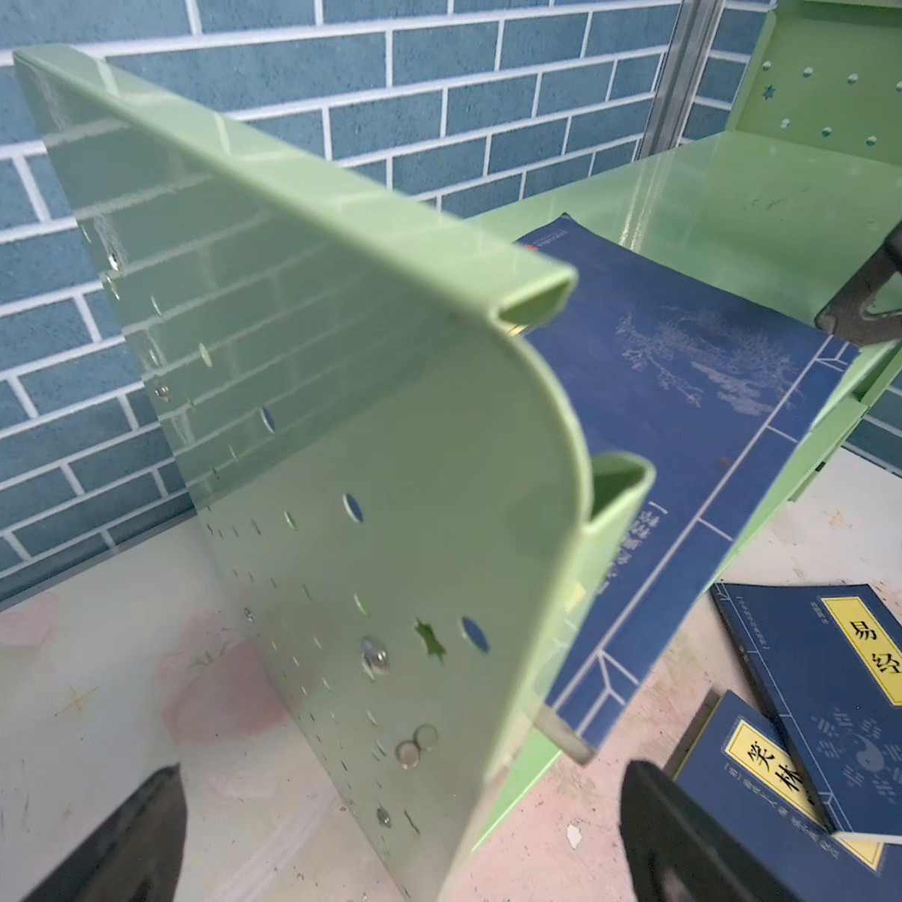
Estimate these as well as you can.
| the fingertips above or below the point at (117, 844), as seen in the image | Above |
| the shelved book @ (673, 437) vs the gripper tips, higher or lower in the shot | Higher |
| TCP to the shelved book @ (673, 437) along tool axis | 77 millimeters |
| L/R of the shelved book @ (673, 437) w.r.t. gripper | Right |
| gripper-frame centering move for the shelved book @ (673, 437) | Right: 82 millimeters and up: 35 millimeters |
